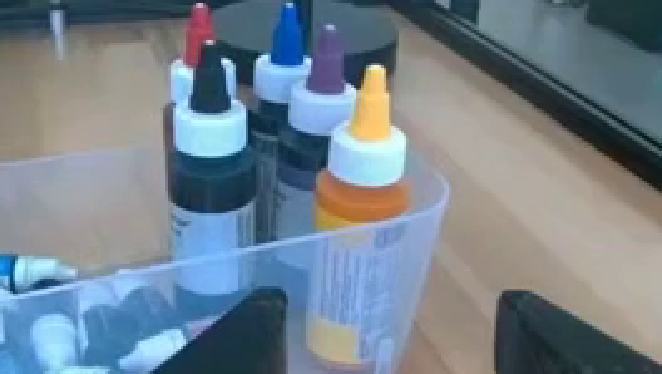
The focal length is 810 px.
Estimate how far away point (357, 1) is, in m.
0.79
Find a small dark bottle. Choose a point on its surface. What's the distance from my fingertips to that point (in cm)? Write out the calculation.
Where the fingertips would meet: at (388, 342), depth ≈ 10.9 cm
Small dark bottle: at (206, 176), depth ≈ 30.3 cm
Ahead = object depth - fingertip depth = 30.3 - 10.9 = 19.4 cm
Right of the fingertips ≈ -4.9 cm
Down from the fingertips ≈ -2.8 cm
Total distance = √(ahead² + right² + down²) = √(19.4² + (-4.9)² + (-2.8)²) = 20.2 cm
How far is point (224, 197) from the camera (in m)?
0.31
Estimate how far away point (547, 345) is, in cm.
8.7
